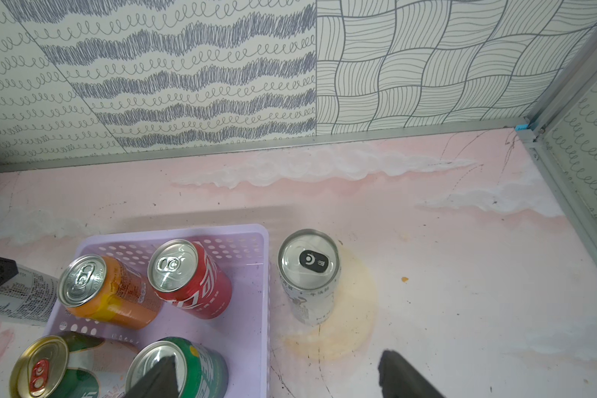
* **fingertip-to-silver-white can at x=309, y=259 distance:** 12.7cm
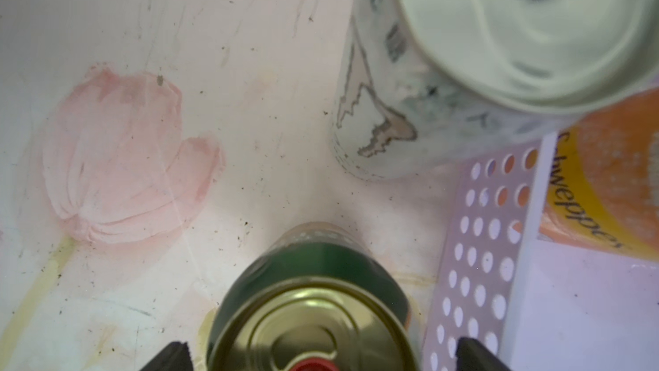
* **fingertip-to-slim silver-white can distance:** 9.3cm
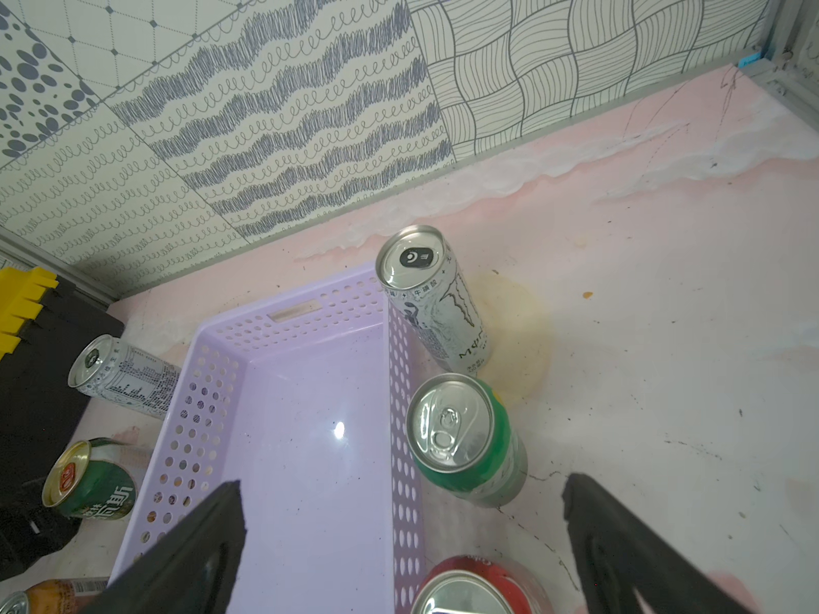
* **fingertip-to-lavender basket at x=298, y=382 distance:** 34.6cm
